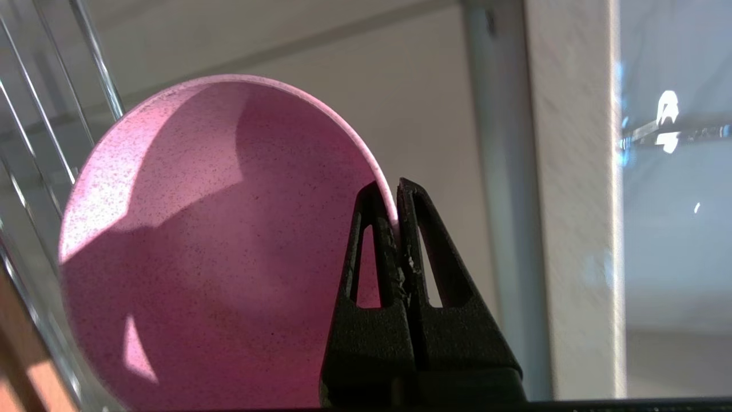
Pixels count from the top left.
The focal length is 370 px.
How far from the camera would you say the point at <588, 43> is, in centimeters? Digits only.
19.2
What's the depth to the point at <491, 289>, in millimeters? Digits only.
277
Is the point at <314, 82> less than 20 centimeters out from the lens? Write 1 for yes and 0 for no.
0
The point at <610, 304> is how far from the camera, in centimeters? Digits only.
23.5
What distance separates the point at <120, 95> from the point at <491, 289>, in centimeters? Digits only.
36.7
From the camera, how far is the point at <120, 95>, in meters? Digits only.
0.339
